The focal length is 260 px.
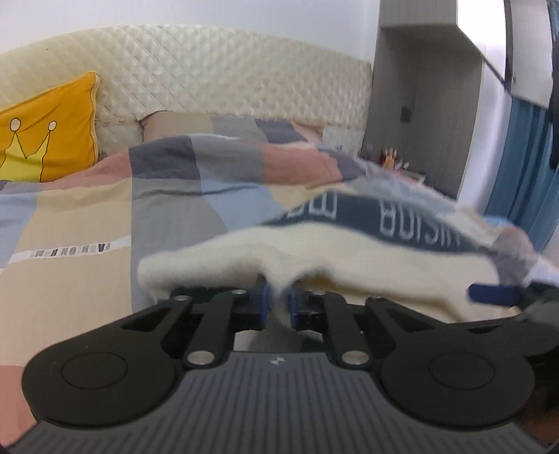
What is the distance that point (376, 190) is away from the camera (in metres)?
0.742

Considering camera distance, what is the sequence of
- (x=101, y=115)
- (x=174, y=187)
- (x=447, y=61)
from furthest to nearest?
(x=447, y=61)
(x=101, y=115)
(x=174, y=187)

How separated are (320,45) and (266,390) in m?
1.273

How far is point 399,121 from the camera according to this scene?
4.407ft

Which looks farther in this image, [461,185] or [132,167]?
[461,185]

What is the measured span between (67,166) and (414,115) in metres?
1.710

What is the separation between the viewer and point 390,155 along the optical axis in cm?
139.1

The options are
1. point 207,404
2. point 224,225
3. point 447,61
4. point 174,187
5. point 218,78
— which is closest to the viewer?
point 207,404

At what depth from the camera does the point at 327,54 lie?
975 mm

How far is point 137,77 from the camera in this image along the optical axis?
0.708 metres

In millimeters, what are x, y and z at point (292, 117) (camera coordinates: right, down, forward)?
(54, -423, 1031)

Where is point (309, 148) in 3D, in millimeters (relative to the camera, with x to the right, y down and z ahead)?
(91, -218, 788)

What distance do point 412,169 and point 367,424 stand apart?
1.634 m

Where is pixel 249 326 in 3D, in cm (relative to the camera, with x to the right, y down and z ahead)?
(-1.1, 4.0, 9.4)

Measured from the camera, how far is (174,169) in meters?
0.583

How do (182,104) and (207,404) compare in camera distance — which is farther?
(182,104)

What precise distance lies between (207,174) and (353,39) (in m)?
1.041

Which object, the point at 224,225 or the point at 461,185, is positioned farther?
the point at 461,185

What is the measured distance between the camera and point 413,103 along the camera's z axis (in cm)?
133.8

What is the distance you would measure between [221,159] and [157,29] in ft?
1.945

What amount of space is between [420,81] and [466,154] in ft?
1.720

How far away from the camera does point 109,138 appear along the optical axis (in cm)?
74.0

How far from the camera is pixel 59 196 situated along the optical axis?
16.68 inches
